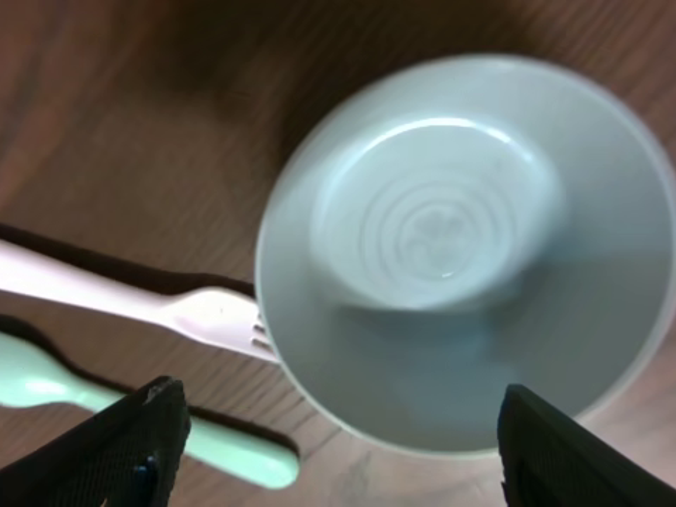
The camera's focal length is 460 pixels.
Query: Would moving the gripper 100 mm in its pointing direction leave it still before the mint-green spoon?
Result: No
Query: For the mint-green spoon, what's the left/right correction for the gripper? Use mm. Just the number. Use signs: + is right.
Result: -141
